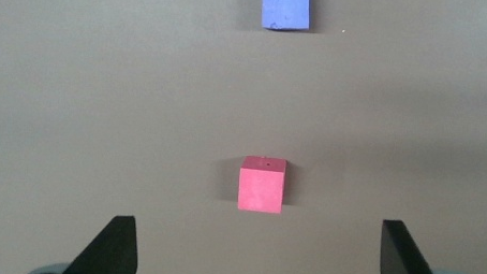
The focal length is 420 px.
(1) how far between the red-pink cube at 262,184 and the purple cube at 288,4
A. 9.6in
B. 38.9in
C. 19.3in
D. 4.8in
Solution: A
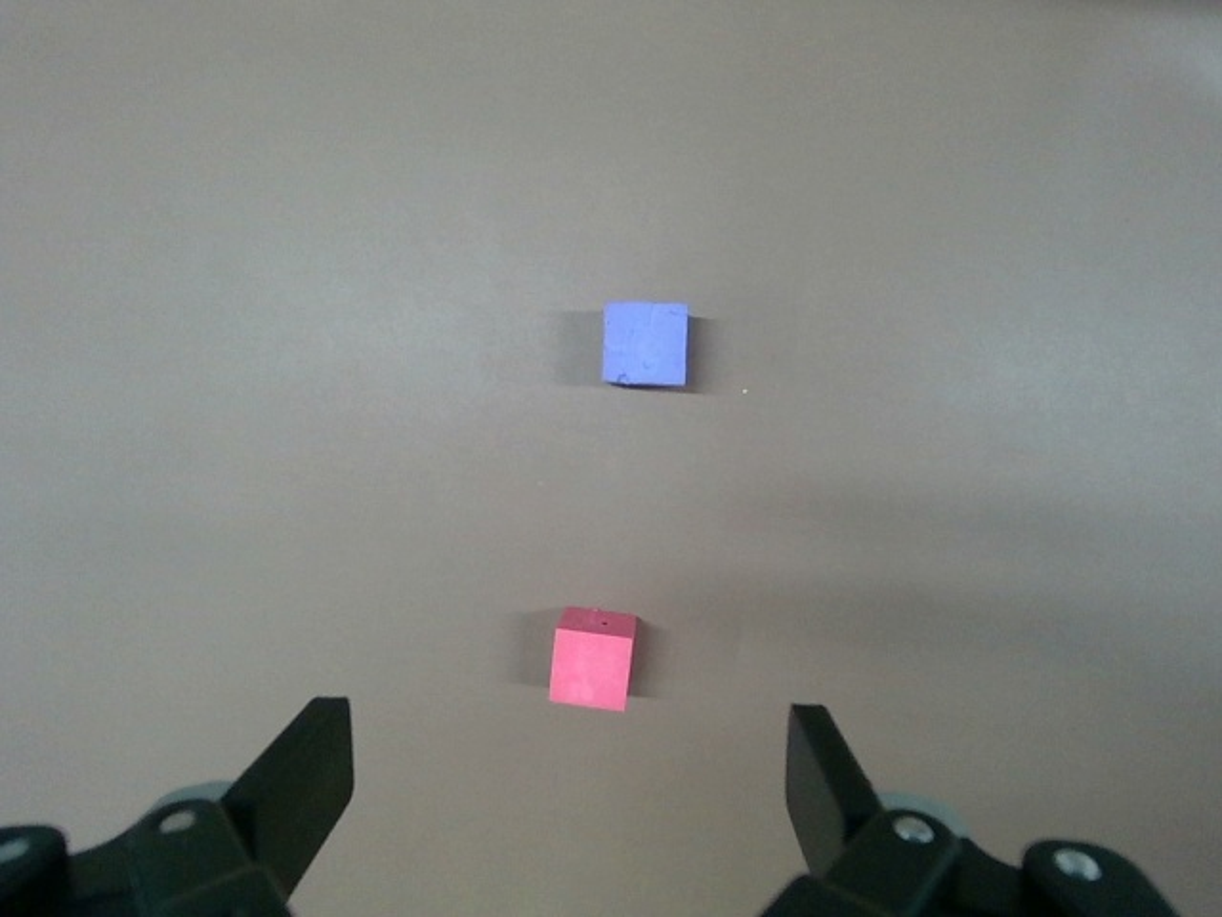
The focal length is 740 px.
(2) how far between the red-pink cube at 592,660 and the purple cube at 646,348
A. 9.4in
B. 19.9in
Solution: A
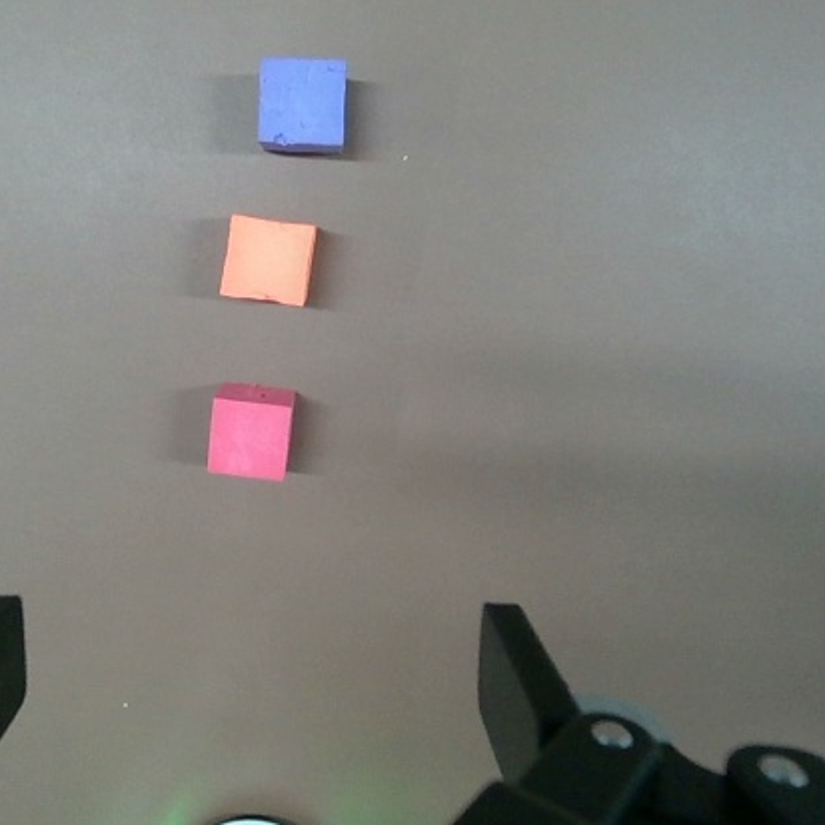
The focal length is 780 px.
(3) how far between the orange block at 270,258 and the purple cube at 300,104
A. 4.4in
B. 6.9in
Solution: A
